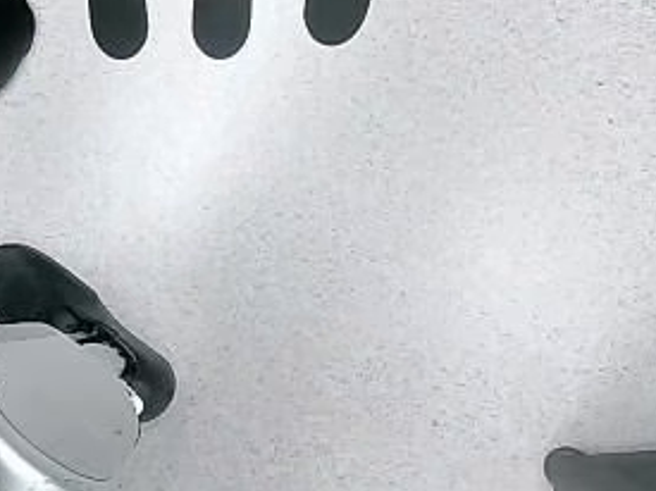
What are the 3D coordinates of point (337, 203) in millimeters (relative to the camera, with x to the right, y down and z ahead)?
(6, -33, 621)

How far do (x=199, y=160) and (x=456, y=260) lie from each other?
21.6 centimetres

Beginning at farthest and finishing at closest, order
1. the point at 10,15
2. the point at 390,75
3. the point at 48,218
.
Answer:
the point at 390,75, the point at 48,218, the point at 10,15

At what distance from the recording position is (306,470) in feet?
2.019

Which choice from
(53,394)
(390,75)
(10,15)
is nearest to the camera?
(10,15)

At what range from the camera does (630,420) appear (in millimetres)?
662

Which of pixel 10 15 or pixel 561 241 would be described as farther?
pixel 561 241

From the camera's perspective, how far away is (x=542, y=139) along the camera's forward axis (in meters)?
0.650

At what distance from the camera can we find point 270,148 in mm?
611

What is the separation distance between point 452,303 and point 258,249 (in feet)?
0.508

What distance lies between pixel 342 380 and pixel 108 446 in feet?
1.132

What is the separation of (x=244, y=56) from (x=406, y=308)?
23.8 cm

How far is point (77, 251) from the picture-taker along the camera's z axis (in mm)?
581

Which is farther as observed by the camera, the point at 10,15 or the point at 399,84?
the point at 399,84

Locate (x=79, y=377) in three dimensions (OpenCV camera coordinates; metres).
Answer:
(-0.108, 0.060, 0.320)

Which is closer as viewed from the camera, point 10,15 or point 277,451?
point 10,15

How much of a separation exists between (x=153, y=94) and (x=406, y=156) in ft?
0.676

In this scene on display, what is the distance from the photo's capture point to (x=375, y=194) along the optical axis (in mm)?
626

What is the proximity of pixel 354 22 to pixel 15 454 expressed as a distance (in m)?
0.183

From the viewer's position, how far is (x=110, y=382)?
34.1cm

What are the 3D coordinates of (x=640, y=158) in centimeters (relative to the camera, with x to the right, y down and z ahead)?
(23.0, -6.8, 66.4)

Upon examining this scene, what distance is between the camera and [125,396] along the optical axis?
1.112 feet

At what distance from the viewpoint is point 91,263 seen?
0.583 metres
